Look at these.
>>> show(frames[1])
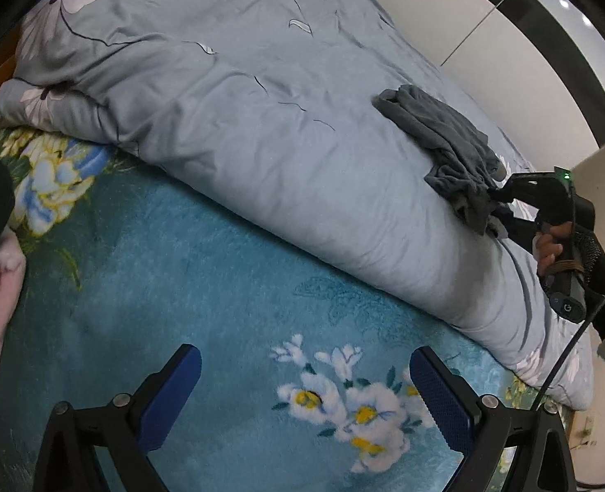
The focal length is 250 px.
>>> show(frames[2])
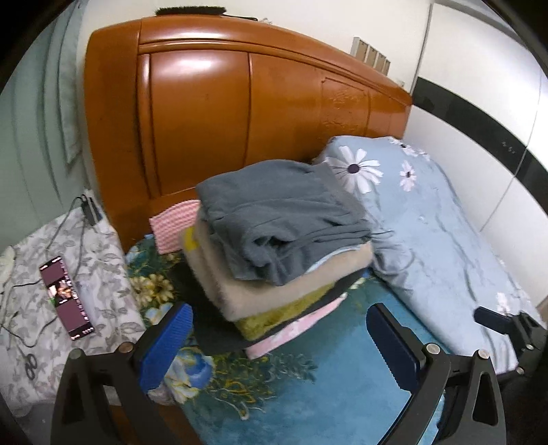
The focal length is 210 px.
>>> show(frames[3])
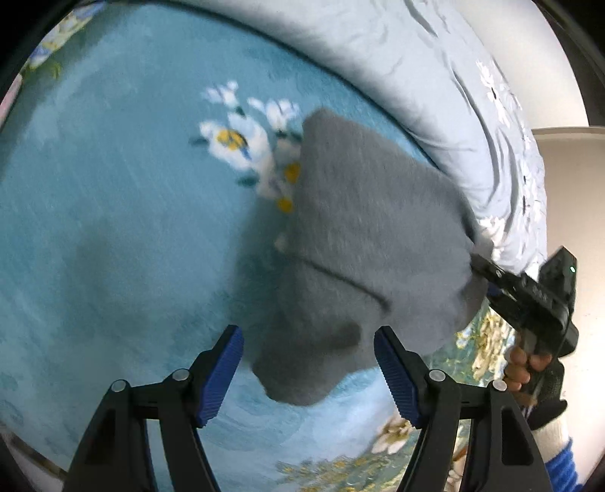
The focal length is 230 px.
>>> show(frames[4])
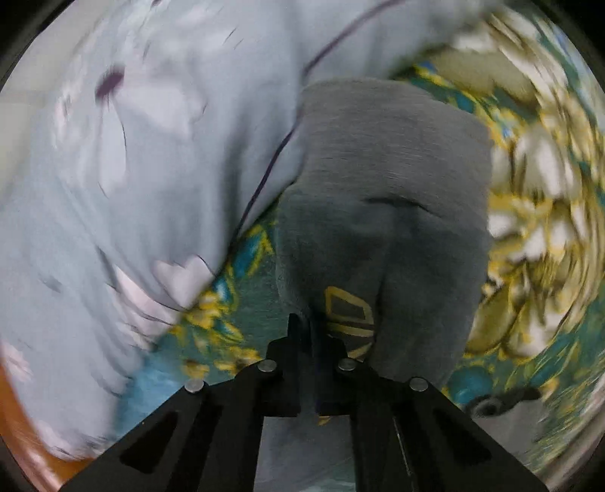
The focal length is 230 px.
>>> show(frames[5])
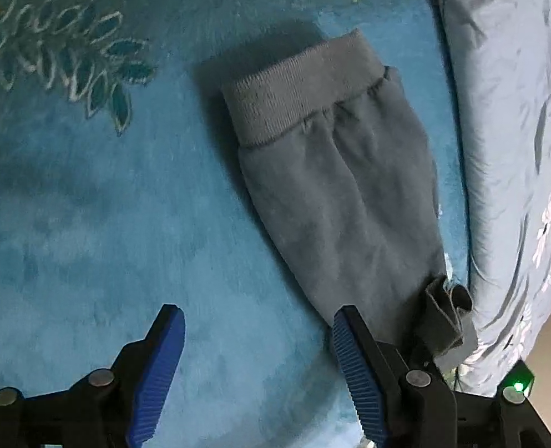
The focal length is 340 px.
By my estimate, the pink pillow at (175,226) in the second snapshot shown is 53.7 centimetres from the camera.
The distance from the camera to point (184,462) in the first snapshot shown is 14.1 centimetres.
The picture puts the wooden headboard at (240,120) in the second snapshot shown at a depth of 48.5 centimetres.
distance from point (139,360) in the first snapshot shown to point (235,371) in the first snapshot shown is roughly 8.7 centimetres
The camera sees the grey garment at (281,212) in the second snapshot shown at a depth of 26.0 centimetres.
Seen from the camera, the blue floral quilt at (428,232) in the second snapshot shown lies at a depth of 68.5 centimetres.
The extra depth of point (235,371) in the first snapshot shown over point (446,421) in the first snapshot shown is 13.0 centimetres.
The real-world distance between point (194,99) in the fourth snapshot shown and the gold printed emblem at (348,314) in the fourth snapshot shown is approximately 12.1 centimetres.
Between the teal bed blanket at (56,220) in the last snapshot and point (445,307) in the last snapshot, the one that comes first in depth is the teal bed blanket at (56,220) in the last snapshot.
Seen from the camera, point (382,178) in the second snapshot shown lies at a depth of 62.0 centimetres.
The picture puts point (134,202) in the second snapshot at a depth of 45.3 centimetres.
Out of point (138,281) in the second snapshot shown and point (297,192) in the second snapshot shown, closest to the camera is point (297,192) in the second snapshot shown.
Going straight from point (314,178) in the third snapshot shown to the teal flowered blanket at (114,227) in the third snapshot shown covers 13.8 centimetres.
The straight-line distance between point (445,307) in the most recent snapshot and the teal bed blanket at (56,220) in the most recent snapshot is 38.7 centimetres.
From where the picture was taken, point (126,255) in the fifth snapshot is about 20.1 centimetres away.
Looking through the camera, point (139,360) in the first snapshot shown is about 16.8 centimetres away.
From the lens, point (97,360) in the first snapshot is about 15.2 centimetres away.
